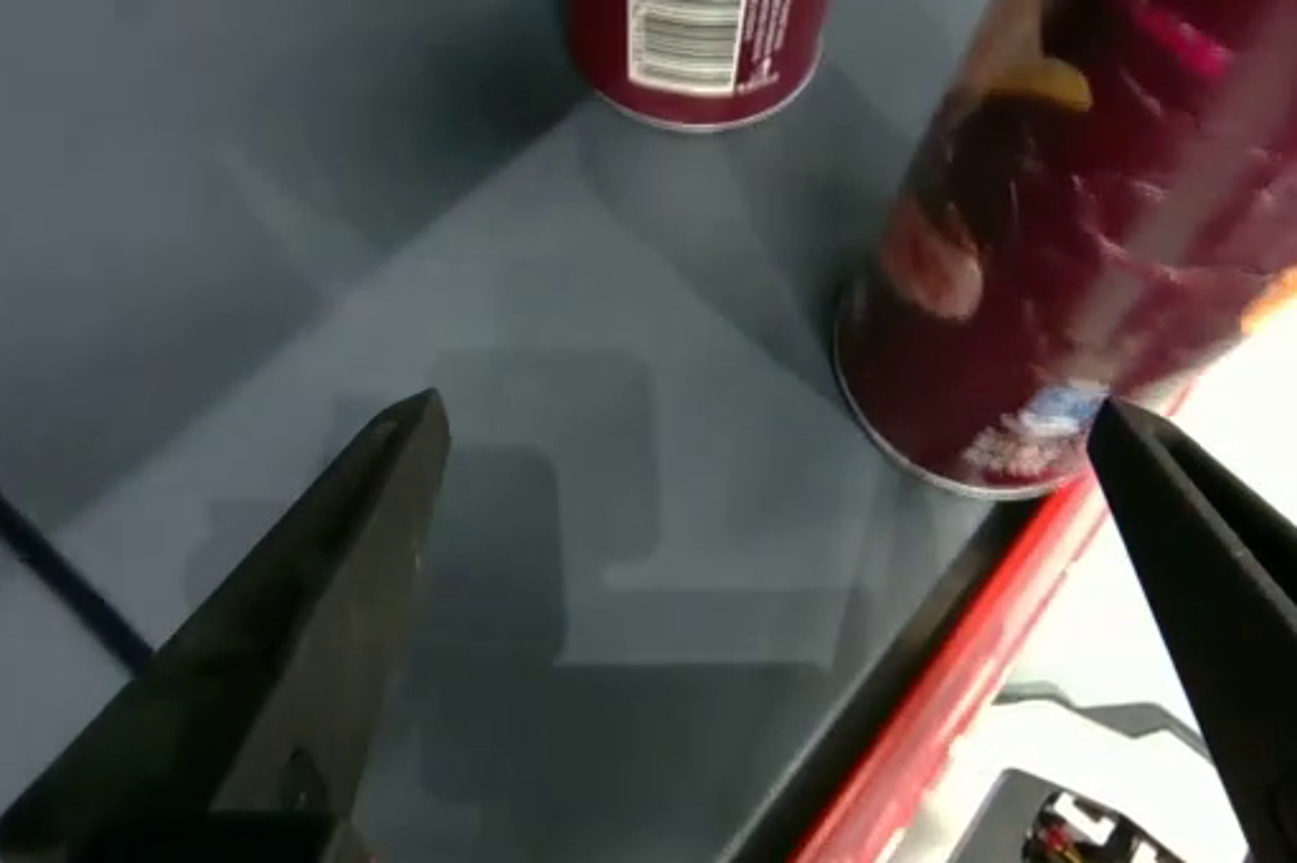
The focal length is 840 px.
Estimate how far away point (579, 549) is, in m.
0.17
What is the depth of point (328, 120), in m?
0.21
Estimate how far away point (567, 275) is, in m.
0.19
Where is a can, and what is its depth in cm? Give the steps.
Pixel: (699, 57)
Endpoints: (577, 60), (816, 60)
Apparent span = 816 - 577 = 239 px
Real span ≈ 5.8 cm
Depth = focal length · real span / apparent span = 840 · 5.8 / 239 = 20.4 cm
